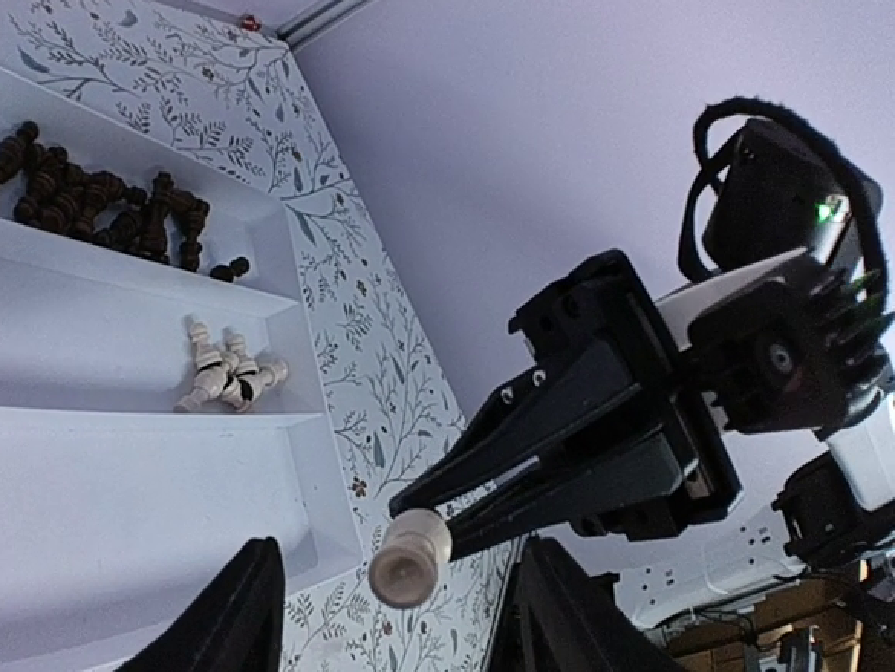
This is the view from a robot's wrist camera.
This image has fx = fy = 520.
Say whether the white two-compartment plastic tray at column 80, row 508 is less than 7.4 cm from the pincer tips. No
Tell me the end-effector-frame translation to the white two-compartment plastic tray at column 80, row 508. Left by 14.5 cm, down by 8.0 cm, forward by 7.0 cm
